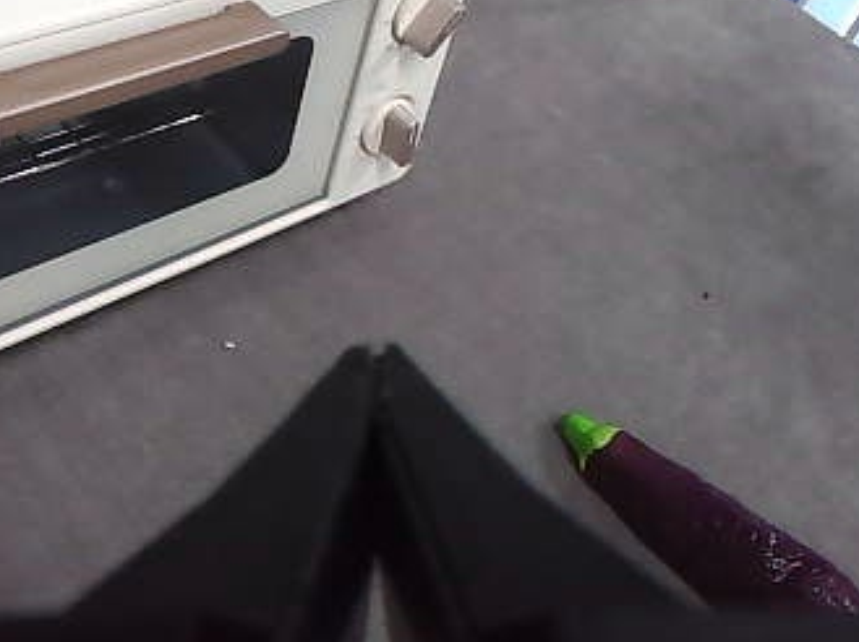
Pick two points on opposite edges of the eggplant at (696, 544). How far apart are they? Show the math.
Actual size: about 4.2 cm
Opposite edges: (677, 574), (727, 497)
Apparent size = sqrt((727 - 677)^2 + (574 - 497)^2) = 92 px
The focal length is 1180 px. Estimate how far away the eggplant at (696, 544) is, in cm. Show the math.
Depth = focal length * actual size / apparent size = 1180 * 4.2 / 92 = 53.9 cm
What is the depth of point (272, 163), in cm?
59.7
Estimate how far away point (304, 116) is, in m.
0.587
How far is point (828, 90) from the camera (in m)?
0.916
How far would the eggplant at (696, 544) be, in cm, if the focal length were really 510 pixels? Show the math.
Depth = focal length * actual size / apparent size = 510 * 4.2 / 92 = 23.3 cm
